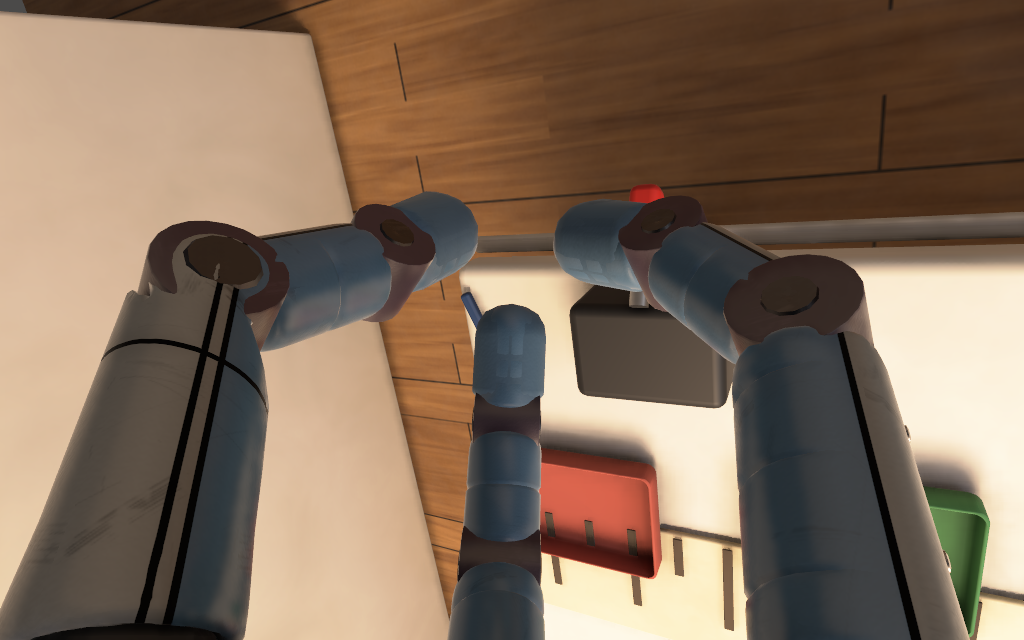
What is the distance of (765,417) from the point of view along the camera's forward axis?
67 millimetres

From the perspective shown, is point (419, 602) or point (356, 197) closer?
point (356, 197)

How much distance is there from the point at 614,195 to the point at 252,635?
1.330 metres

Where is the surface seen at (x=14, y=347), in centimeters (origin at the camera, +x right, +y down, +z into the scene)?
(-81.5, 4.5, 93.2)

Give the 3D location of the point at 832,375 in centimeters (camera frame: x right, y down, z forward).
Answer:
(3.7, 0.6, 6.6)

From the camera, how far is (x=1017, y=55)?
88.6 cm

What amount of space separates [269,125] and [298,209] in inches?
8.06

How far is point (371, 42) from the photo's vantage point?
1388 millimetres

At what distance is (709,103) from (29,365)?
129.8 centimetres

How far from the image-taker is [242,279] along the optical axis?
0.075 metres

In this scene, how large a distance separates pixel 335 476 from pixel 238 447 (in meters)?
1.634

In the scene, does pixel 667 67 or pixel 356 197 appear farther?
pixel 356 197

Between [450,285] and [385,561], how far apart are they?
0.904 metres

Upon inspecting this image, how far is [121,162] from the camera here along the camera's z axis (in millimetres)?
1067

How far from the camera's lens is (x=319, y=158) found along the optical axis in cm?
148.8

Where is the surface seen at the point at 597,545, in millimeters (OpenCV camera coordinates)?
(100, 264, 667)

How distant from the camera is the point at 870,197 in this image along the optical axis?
104.1cm

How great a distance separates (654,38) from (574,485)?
89.0 centimetres

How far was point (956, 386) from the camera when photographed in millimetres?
449

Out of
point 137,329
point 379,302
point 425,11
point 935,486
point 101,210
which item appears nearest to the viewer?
point 137,329

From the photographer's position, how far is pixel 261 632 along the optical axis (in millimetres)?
1374

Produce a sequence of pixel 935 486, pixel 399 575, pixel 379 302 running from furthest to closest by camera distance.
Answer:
pixel 399 575 → pixel 935 486 → pixel 379 302

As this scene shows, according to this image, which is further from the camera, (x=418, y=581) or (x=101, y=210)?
(x=418, y=581)
